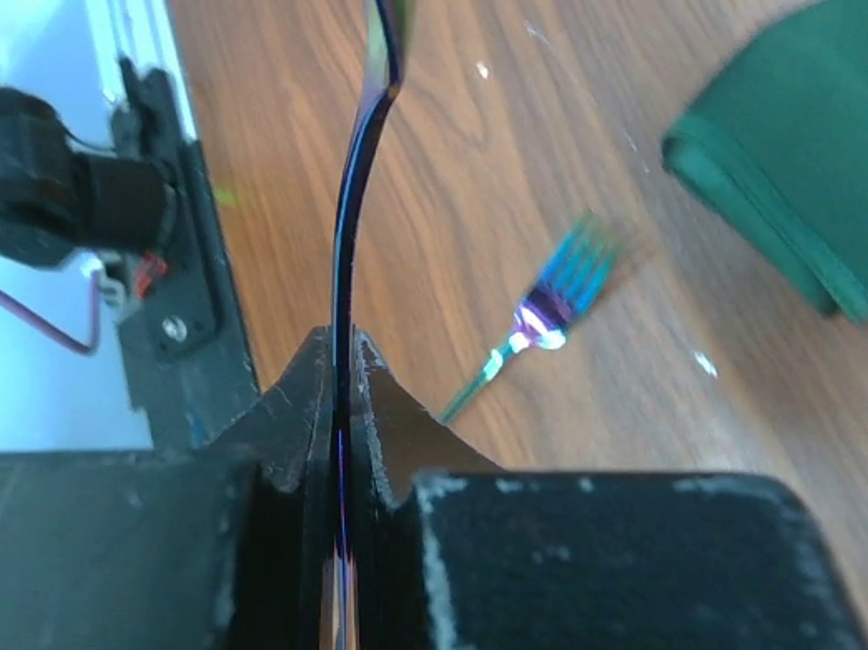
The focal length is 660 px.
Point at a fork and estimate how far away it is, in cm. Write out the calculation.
Location: (571, 285)
Edges: (514, 315), (559, 346)
Size in the image = √((559 − 514)² + (346 − 315)²) = 55 px
Real size ≈ 2.2 cm
Depth = focal length × real size / size in the image = 660 × 2.2 / 55 = 26.4 cm
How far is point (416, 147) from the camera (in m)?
0.313
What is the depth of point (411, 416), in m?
0.093
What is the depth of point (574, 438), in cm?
25.4
